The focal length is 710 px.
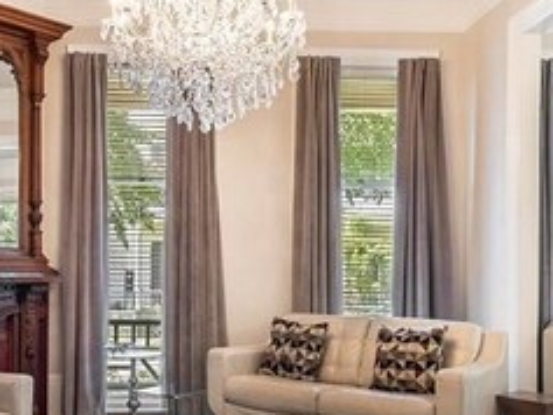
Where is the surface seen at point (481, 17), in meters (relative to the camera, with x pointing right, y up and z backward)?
(1.40, 1.30, -5.27)

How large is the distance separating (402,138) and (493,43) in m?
0.86

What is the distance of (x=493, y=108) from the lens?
5034mm

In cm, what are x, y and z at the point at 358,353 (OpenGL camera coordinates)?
(51, -95, -457)

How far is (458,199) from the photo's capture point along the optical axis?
17.6ft

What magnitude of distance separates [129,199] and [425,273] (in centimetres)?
223

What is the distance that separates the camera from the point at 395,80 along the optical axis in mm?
5549

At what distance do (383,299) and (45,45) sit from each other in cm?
309

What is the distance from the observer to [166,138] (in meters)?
5.26

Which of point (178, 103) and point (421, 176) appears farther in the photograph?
point (421, 176)

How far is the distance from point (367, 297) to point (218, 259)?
3.90 feet

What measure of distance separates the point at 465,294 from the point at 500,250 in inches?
23.0

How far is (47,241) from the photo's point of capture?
197 inches

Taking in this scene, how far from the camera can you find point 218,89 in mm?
3418

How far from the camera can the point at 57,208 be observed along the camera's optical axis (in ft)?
16.5

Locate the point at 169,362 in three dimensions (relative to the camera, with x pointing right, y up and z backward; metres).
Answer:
(-0.79, -1.13, -5.01)

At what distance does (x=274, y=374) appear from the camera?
4.58 metres

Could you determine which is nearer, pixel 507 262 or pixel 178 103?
pixel 178 103

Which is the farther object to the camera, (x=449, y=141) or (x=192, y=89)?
(x=449, y=141)

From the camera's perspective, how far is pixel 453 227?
5.32 meters

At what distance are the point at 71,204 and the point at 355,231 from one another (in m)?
2.14
